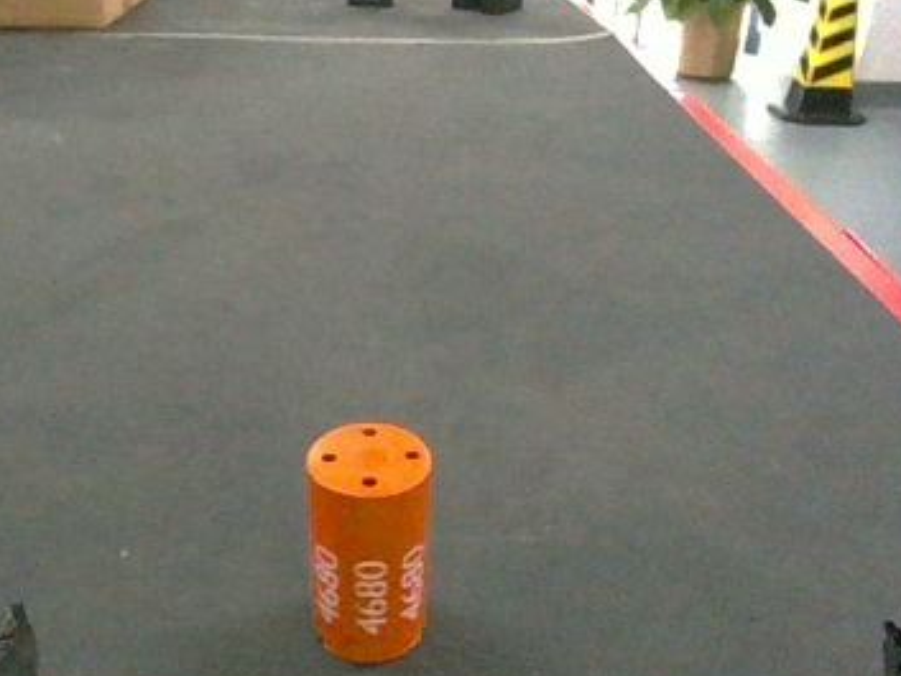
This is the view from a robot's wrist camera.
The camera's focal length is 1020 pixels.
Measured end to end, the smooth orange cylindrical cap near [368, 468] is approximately 87 mm.
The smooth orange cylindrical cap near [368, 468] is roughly 40 mm across.
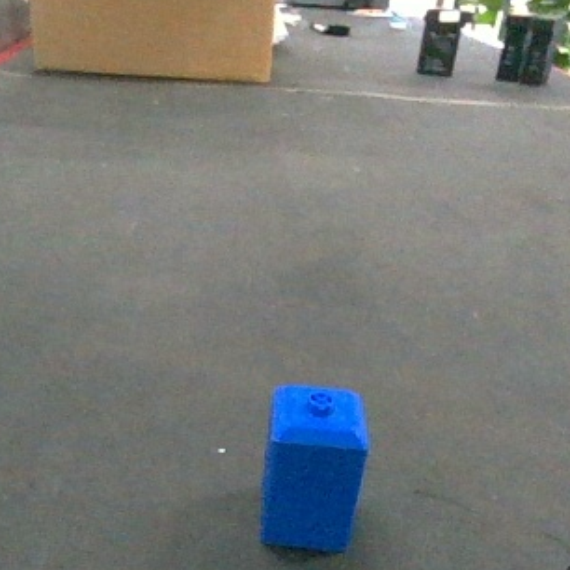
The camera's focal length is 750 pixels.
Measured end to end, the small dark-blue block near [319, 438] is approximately 83 mm.
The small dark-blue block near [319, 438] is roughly 46 mm across.
